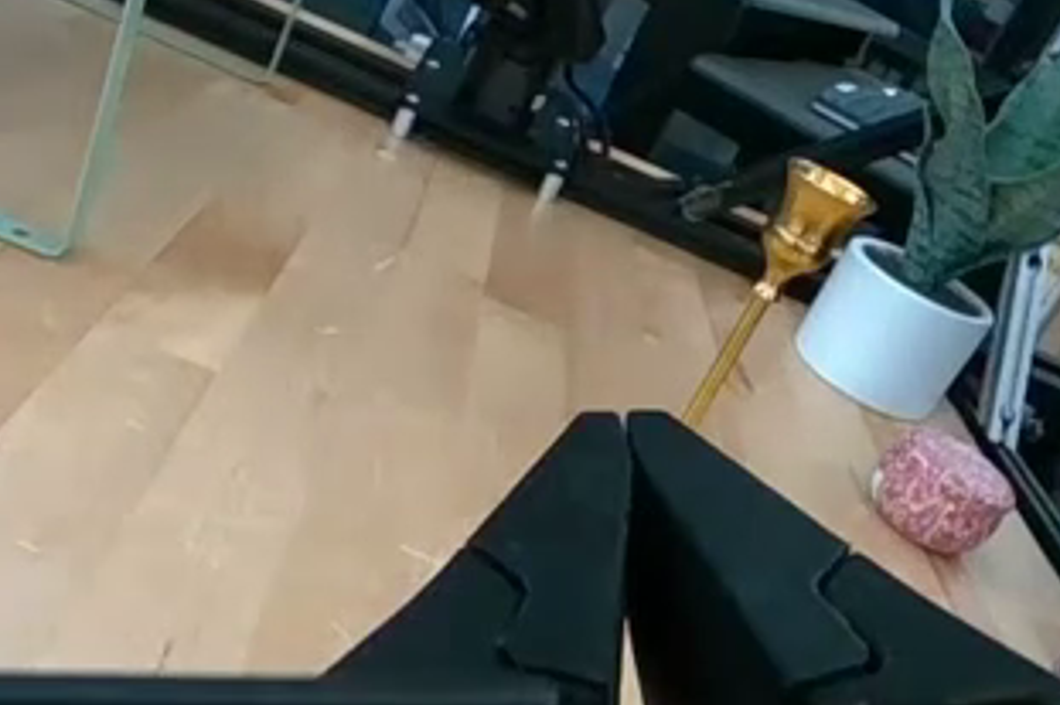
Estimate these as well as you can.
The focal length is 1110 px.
Prompt: depth check: the gold candle stick holder at (826, 202) vs the pink patterned bowl at (939, 492), which is farther
Response: The pink patterned bowl

Prompt: Looking at the pink patterned bowl at (939, 492), how wide is it in centimetres?
Response: Roughly 6.0 centimeters

Prompt: How far is the gold candle stick holder at (826, 202) to the pink patterned bowl at (939, 492) in centimetres?
Response: Roughly 16.8 centimeters

